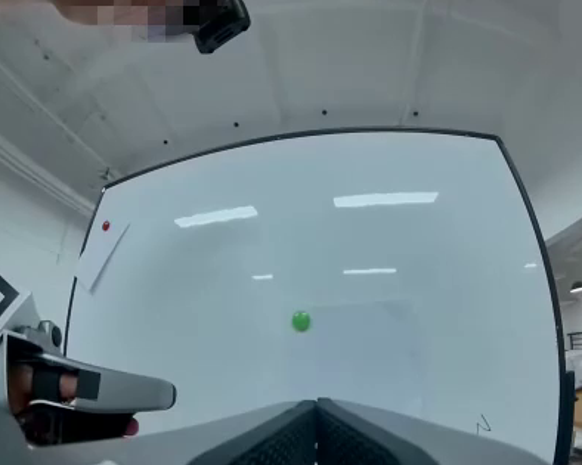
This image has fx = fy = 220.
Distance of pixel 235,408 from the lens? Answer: 11.2in.
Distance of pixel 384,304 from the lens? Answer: 12.5in.
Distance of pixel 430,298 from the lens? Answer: 11.9in.
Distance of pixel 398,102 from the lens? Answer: 88.8in.
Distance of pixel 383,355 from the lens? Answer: 11.0in.
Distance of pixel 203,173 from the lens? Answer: 21.7in.
